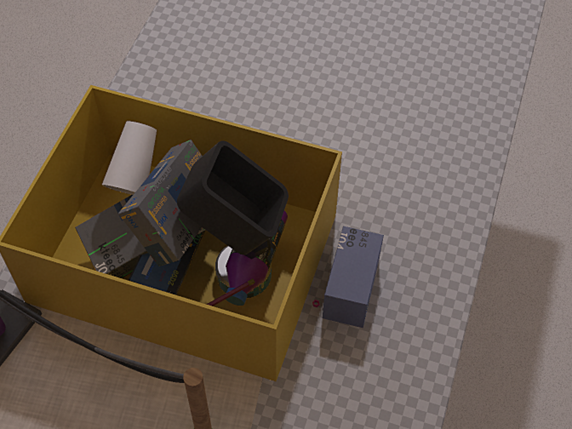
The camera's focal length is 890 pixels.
1. Tell me the distance between the camera and the bin at (238, 191).
A) 1.28 meters
B) 0.39 meters
C) 0.71 meters
A) 1.28 meters
2. How far away does the box at (162, 208) sit from the point where this was shot?
A) 2.62 meters
B) 1.21 meters
B) 1.21 meters
3. The pencil at (231, 293) is how far from the camera?
A) 1.26 meters
B) 5.96 meters
C) 0.58 meters
D) 2.74 meters
A) 1.26 meters
4. Does the spot at pixel (504, 350) or the spot at pixel (218, 145) sit farther from the camera?
A) the spot at pixel (504, 350)
B) the spot at pixel (218, 145)
A) the spot at pixel (504, 350)
5. Guess how far the spot at pixel (20, 217) is from the lens.
A) 1.24 meters
B) 0.66 meters
C) 2.34 meters
A) 1.24 meters
6. How far does the camera sit from the spot at pixel (65, 171)?
A) 0.19 meters
B) 1.35 meters
C) 0.71 meters
D) 0.37 meters
B) 1.35 meters
7. Could you work out the distance between the bin at (238, 191) and the pencil at (231, 293)?
A) 0.15 meters
B) 0.27 meters
A) 0.15 meters
8. Quick sanity check: the spot at pixel (111, 171) more than 0.7 meters out from the camera?
A) Yes
B) No
A) Yes
